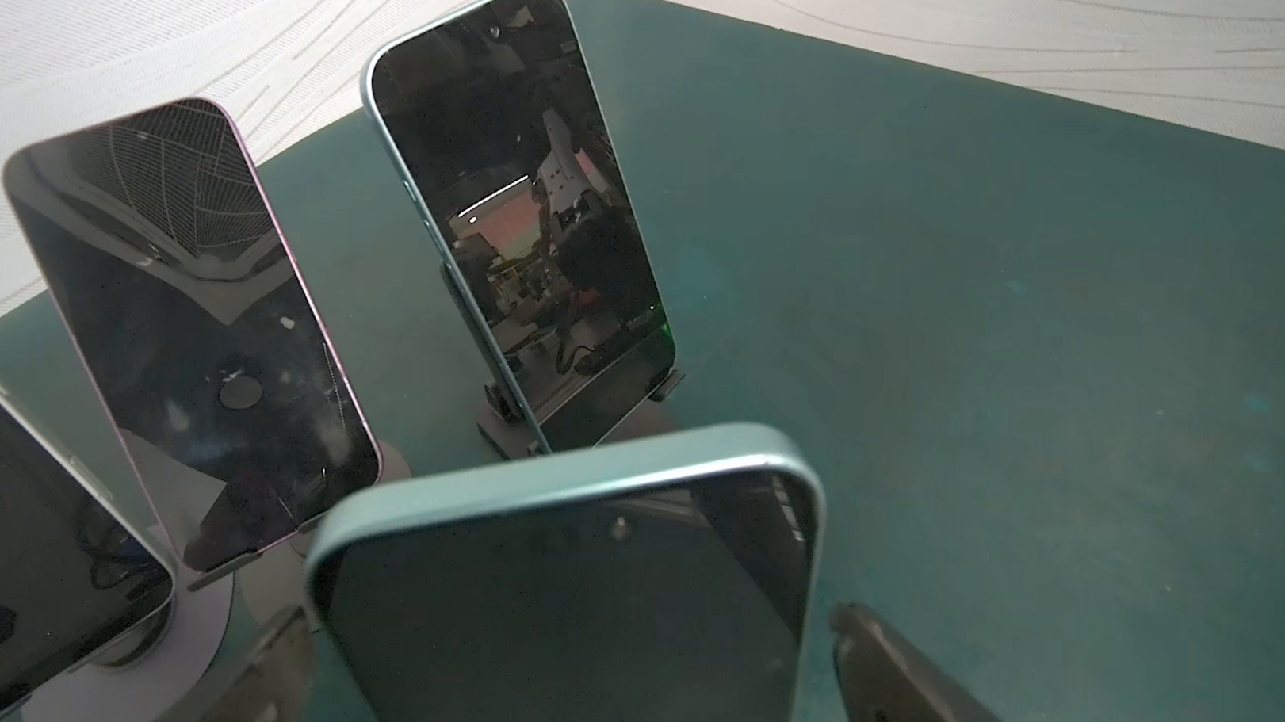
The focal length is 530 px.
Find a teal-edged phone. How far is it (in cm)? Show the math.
Position in the image: (561, 621)
Edges: (324, 626), (808, 626)
Apparent size = 808 − 324 = 484 px
True size ≈ 7.1 cm
Depth = focal length × true size ÷ apparent size = 530 × 7.1 ÷ 484 = 7.8 cm
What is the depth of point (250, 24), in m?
0.41
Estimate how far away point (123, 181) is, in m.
0.18
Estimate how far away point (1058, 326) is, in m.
0.28
